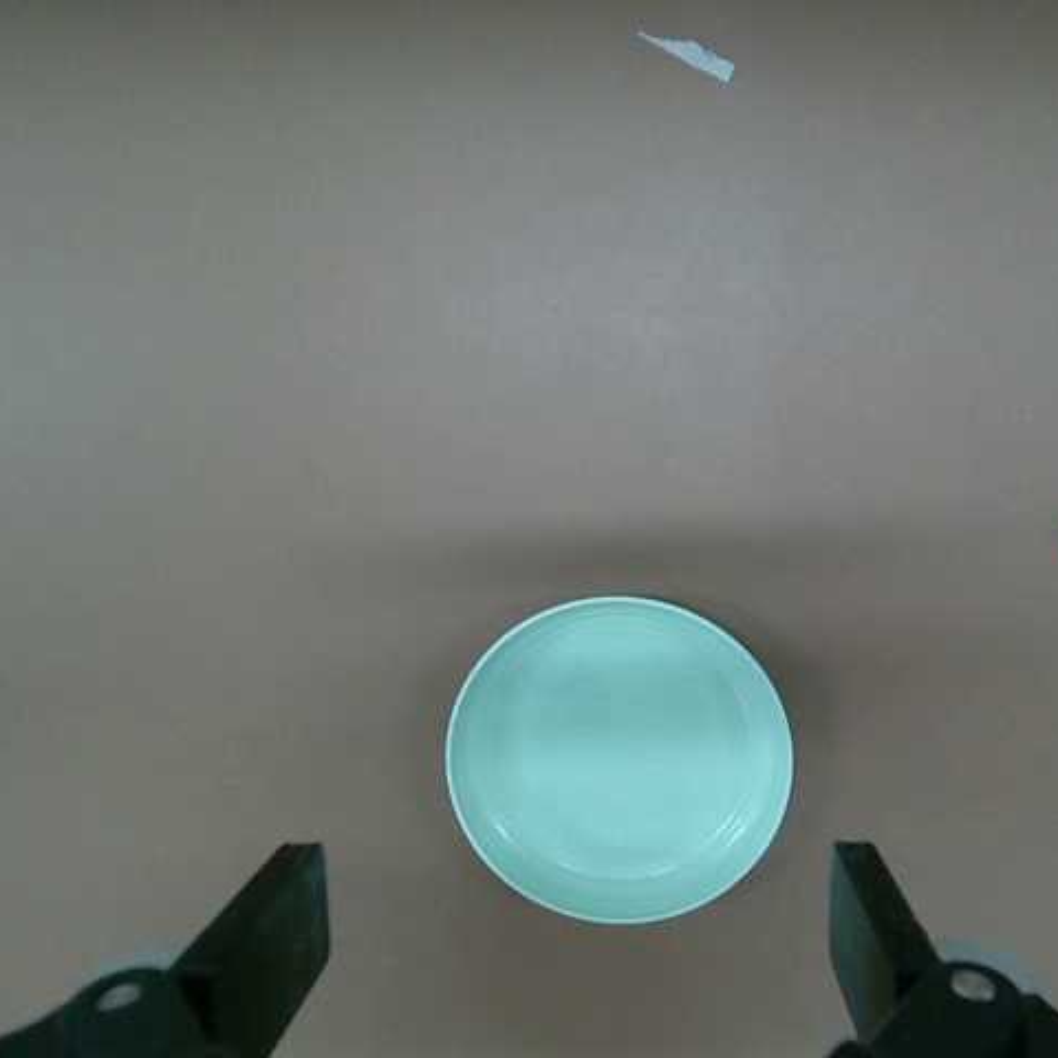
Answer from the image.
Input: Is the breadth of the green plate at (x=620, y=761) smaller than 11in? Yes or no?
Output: yes
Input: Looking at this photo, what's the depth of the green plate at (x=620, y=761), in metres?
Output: 0.507
